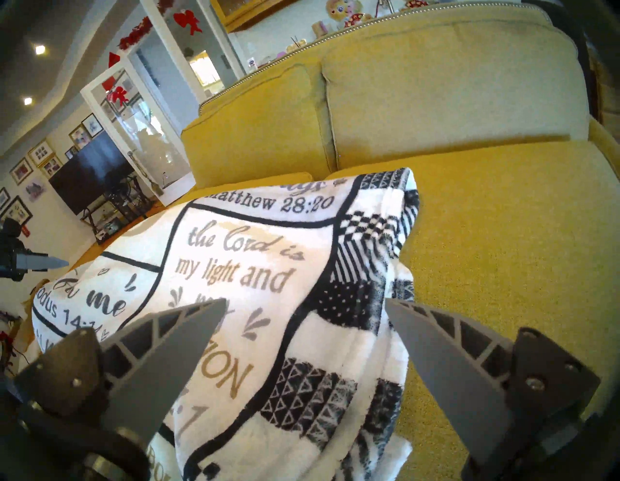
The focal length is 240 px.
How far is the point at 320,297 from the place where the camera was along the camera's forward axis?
0.216 metres

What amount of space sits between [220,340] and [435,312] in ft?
0.718

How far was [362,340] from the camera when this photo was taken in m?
0.171

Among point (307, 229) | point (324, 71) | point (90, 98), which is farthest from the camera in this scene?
point (90, 98)

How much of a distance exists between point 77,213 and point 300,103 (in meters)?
5.002

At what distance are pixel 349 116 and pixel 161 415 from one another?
0.641 metres

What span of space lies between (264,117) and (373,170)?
390 mm

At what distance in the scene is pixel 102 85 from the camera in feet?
8.168

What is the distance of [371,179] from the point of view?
0.307 m

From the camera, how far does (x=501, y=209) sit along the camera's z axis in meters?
0.248

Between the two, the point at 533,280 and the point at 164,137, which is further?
the point at 164,137

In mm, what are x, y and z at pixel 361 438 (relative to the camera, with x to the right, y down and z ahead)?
(30, 109, 112)

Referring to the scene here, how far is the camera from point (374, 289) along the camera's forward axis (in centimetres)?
19.7

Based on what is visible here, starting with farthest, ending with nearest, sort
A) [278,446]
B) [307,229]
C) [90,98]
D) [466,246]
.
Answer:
[90,98] > [307,229] > [466,246] > [278,446]

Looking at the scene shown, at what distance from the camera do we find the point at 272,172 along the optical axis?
0.714 m

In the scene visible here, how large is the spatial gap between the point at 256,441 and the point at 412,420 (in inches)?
4.36

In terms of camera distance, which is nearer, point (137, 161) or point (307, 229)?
point (307, 229)

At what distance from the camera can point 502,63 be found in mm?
349

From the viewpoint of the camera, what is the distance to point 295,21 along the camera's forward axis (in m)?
1.710

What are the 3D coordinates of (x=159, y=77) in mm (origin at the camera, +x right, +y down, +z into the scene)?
(-1916, -2102, 2663)

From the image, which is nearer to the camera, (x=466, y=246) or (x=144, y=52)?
(x=466, y=246)

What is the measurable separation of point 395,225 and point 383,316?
0.103 m

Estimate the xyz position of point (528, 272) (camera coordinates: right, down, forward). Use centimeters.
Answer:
(20.7, 3.2, 18.5)
